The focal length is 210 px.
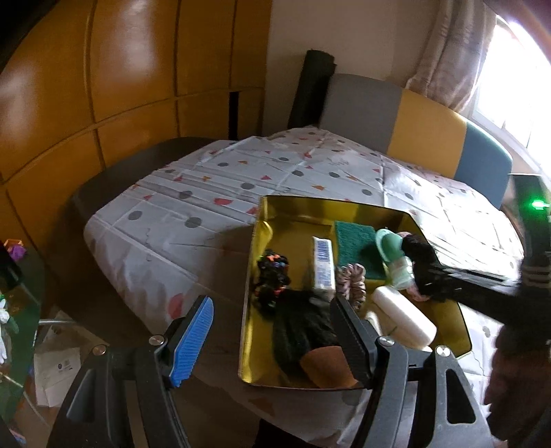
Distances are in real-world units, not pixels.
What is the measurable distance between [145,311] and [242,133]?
48.92 inches

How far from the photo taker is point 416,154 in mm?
782

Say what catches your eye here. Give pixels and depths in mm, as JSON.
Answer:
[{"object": "black scrunchie", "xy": [271, 278], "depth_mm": 231}, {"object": "tissue pack", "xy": [324, 269], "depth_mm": 225}, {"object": "green bottle", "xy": [391, 245], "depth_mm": 256}, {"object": "brown egg sponge", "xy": [327, 365], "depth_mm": 158}, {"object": "pink scrunchie", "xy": [351, 279], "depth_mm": 236}, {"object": "white sponge", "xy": [403, 317], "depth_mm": 194}]

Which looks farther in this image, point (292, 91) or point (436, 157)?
point (292, 91)

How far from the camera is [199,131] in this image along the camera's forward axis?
3.036 ft

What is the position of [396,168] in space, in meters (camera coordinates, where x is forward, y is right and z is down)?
(0.592, 0.423, -0.243)

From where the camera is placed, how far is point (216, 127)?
3.330 feet

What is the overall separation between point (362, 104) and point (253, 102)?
70.5 cm

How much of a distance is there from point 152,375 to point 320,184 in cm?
48.6

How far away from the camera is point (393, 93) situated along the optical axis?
2.337 feet

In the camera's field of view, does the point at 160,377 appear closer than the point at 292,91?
Yes

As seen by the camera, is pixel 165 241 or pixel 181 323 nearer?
pixel 181 323

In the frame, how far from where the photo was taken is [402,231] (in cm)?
34.2

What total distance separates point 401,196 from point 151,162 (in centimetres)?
74.5

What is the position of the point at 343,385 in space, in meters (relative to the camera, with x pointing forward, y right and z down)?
(0.145, 0.063, 0.126)

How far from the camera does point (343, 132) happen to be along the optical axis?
3.029ft

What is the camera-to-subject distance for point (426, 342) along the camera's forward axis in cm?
16.6

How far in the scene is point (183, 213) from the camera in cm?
37.0
